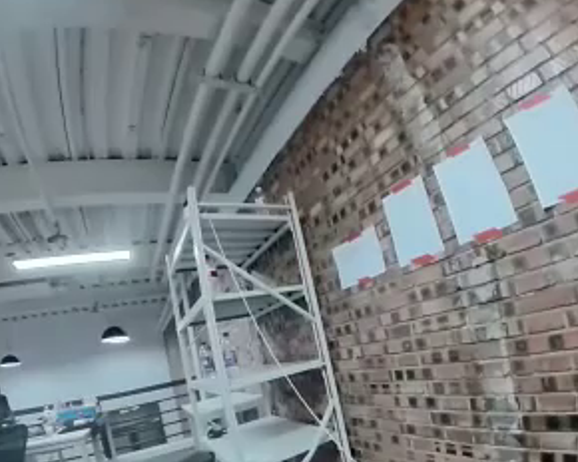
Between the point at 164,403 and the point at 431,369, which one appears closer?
the point at 431,369

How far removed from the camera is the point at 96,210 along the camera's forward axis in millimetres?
3036

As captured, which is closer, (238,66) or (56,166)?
(238,66)

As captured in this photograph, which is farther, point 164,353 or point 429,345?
point 164,353

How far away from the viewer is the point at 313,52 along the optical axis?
5.479 feet

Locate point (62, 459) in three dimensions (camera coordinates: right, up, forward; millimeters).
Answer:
(-2807, -2530, 2432)

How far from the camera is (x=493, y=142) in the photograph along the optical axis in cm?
84.0

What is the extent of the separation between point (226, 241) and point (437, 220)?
50.49 inches

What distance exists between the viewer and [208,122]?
242.6 cm

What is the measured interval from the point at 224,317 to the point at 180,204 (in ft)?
4.299

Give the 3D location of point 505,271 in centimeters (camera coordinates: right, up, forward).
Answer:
(64.5, -9.1, 78.3)

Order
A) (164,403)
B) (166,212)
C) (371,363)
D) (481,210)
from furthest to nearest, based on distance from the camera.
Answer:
(164,403), (166,212), (371,363), (481,210)

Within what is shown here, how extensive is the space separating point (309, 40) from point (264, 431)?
232.8 cm

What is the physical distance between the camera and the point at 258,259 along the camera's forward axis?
7.432 feet

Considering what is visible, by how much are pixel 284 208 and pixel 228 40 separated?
0.902 metres

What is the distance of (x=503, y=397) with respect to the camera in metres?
0.716

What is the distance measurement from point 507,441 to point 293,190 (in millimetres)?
1603

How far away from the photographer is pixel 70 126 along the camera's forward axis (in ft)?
6.581

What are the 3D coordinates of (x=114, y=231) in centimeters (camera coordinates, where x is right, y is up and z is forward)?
(-218.2, 6.8, 356.9)

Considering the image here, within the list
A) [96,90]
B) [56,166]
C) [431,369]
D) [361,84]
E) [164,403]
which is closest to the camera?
[431,369]

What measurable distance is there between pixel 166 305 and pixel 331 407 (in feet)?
13.533

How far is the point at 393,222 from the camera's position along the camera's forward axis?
117.9 centimetres

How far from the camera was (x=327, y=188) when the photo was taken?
1556 millimetres
